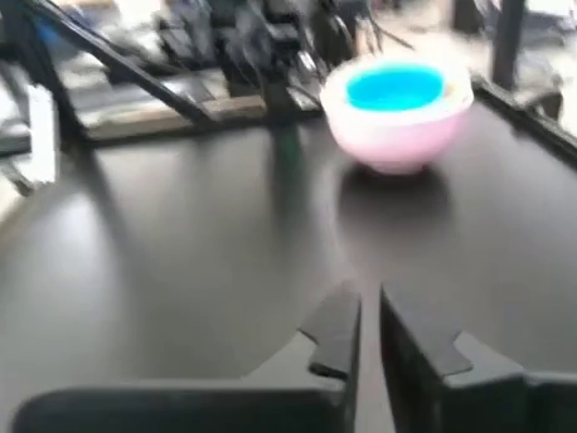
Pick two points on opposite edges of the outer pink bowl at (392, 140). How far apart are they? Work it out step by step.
True size ~ 15.1 cm
Edges: (326, 114), (461, 114)
Size in the image = 461 - 326 = 135 px
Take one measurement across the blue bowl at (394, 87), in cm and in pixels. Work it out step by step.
True size ~ 12.5 cm
Edges: (347, 88), (444, 88)
Size in the image = 444 - 347 = 97 px
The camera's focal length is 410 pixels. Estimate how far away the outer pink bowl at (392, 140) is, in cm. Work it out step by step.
Distance from the camera = focal length * true size / size in the image = 410 * 15.1 / 135 = 45.9 cm
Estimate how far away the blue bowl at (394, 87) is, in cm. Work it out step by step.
Distance from the camera = focal length * true size / size in the image = 410 * 12.5 / 97 = 52.8 cm
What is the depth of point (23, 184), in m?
0.583
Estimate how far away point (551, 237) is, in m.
0.395
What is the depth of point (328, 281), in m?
0.372
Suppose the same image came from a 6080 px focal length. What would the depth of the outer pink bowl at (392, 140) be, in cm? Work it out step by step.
Distance from the camera = focal length * true size / size in the image = 6080 * 15.1 / 135 = 680.1 cm
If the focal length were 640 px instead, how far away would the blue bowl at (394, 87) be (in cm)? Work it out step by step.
Distance from the camera = focal length * true size / size in the image = 640 * 12.5 / 97 = 82.5 cm
